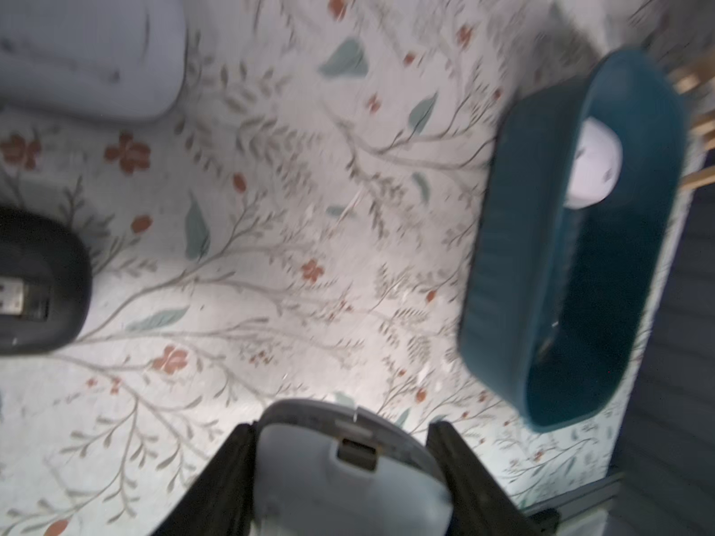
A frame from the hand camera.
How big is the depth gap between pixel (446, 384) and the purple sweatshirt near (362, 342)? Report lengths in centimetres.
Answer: Not found
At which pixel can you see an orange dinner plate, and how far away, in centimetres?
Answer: Not in the image
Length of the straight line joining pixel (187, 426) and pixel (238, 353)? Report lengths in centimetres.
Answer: 4.6
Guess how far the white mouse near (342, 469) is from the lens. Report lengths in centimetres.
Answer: 6.7
